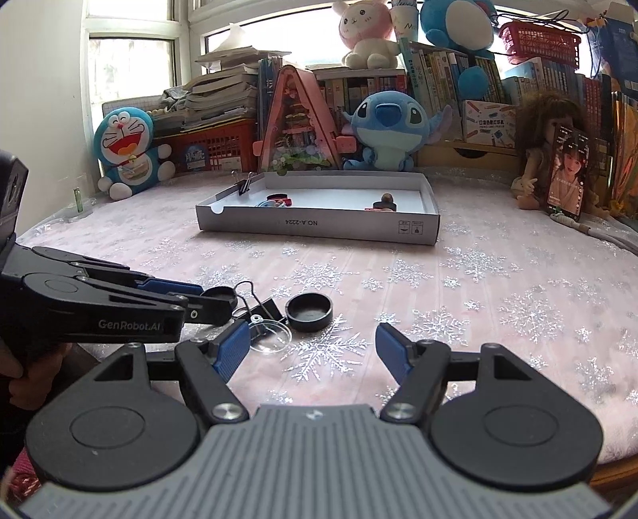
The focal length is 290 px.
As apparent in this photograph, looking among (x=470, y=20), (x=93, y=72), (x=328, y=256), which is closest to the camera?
(x=328, y=256)

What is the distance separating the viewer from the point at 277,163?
1.963ft

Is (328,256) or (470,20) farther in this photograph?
(470,20)

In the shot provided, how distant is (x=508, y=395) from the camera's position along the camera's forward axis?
0.05 metres

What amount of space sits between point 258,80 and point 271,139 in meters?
0.20

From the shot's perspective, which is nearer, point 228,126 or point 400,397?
point 400,397

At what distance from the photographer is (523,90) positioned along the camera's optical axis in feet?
1.50

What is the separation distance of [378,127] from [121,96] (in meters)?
0.78

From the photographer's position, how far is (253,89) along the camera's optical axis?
24.81 inches

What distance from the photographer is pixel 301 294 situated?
0.24m

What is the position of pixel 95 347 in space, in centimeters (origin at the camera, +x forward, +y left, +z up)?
(17.7, 17.1, -7.3)

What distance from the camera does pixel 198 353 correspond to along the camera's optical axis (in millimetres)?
81

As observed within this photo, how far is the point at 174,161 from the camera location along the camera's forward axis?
762 mm

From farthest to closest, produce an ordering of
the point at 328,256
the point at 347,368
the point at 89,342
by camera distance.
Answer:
the point at 328,256 > the point at 347,368 > the point at 89,342

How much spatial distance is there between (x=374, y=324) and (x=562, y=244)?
0.987 feet

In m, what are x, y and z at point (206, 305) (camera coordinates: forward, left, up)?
(0.182, 0.070, -0.033)

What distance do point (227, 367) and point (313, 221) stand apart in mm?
249

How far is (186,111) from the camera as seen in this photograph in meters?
0.65

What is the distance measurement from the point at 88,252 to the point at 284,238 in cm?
30.2

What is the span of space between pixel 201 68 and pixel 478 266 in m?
1.08

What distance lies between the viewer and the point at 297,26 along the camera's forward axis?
731mm

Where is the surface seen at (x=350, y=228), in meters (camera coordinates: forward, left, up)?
(0.326, -0.039, 0.028)

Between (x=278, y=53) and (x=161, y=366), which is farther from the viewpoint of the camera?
(x=278, y=53)
